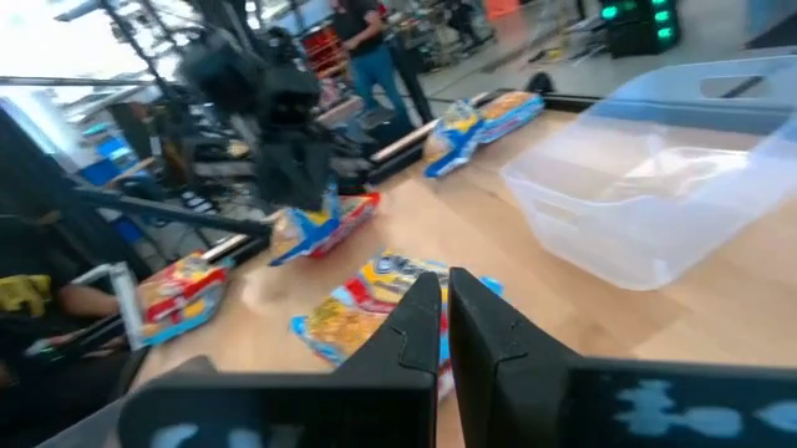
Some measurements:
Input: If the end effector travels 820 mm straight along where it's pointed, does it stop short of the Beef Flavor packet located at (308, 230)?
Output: No
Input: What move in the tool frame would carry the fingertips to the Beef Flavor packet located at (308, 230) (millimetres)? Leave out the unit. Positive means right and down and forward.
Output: [-130, 143, 406]
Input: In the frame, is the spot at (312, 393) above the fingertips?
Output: No
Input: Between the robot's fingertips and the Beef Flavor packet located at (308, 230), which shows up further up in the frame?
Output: The Beef Flavor packet located at (308, 230)
